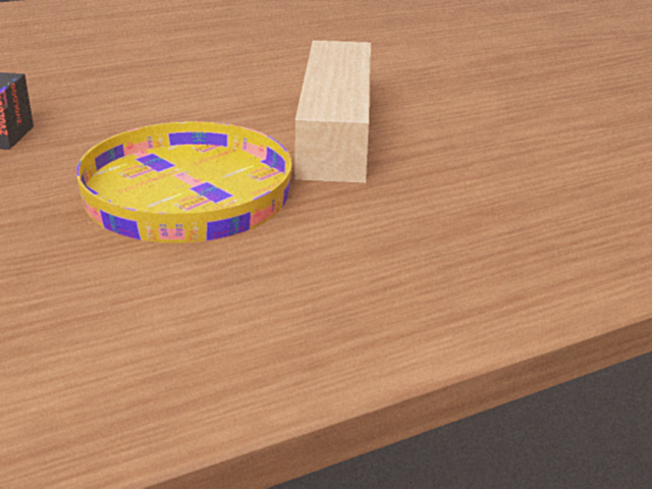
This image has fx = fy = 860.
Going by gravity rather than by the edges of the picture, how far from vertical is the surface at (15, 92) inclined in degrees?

0

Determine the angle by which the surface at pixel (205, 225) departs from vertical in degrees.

4

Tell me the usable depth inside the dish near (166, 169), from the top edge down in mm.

17

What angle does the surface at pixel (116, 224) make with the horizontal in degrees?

84

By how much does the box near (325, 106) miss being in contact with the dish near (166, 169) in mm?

5

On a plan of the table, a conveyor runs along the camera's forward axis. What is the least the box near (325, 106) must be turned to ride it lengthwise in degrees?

2

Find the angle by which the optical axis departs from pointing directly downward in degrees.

59

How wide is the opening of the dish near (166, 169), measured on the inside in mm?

140

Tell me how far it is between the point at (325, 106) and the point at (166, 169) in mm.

121

